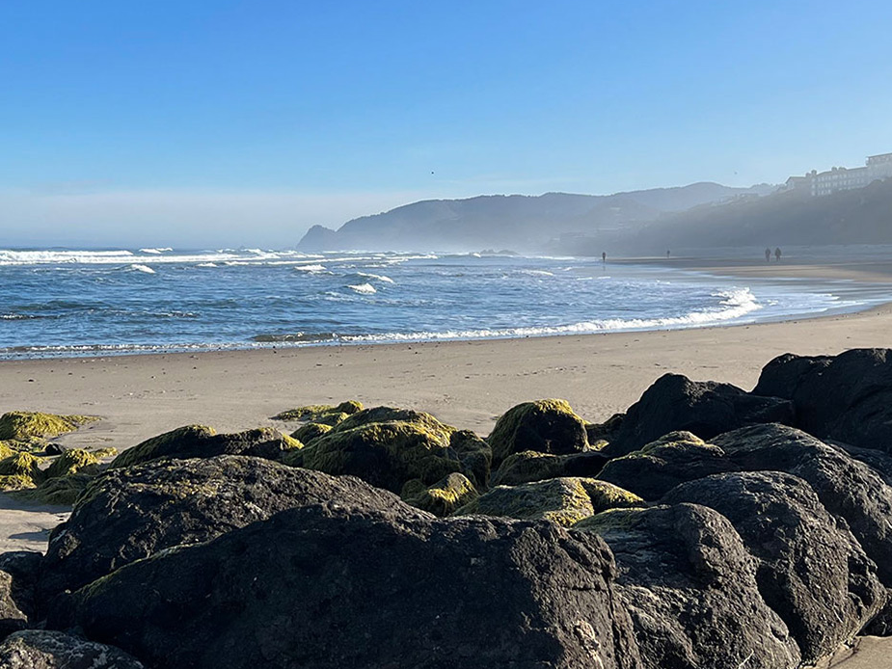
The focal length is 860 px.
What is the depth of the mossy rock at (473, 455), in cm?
592.6
